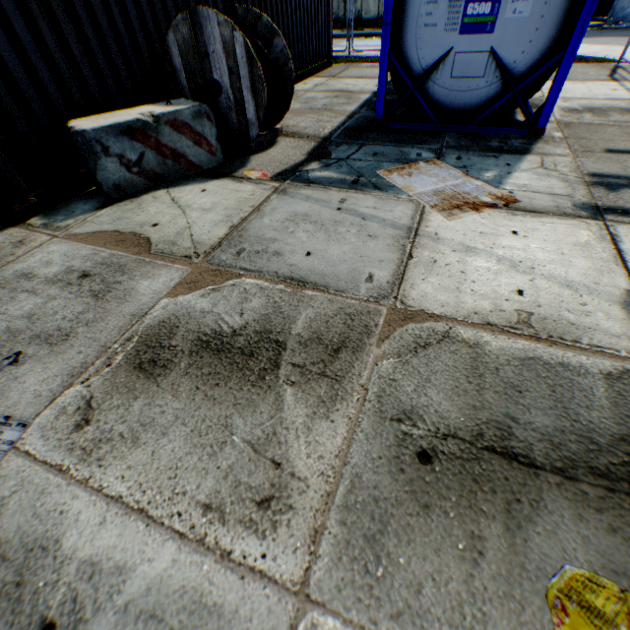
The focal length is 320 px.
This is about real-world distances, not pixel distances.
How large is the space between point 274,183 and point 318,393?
11.5 feet

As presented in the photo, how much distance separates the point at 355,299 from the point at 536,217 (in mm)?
2511

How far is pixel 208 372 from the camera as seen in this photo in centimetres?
226

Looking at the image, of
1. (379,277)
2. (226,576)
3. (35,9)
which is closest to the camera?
(226,576)

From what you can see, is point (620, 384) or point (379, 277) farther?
point (379, 277)

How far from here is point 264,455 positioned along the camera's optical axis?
1830mm

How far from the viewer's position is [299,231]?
11.7 feet

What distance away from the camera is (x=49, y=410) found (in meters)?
2.10

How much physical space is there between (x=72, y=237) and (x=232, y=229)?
75.0 inches

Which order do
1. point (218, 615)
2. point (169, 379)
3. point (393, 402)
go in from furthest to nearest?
point (169, 379), point (393, 402), point (218, 615)

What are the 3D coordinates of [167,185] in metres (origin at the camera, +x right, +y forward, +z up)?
(-2.18, 4.67, 1.92)

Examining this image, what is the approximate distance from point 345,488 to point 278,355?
39.5 inches

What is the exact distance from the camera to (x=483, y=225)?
3482 mm

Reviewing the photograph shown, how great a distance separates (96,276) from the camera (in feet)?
10.3

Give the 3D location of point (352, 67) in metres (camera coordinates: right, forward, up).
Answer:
(1.40, 11.63, 9.14)

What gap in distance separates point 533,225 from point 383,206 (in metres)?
1.65

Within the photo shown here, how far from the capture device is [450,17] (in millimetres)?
4887

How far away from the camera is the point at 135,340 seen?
251 centimetres

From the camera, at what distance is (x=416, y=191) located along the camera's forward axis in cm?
416

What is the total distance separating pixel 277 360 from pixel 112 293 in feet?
5.94

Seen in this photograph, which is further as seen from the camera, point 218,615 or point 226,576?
point 226,576

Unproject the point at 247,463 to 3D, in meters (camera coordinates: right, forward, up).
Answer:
(-0.39, 1.80, -0.85)

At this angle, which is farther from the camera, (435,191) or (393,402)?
(435,191)
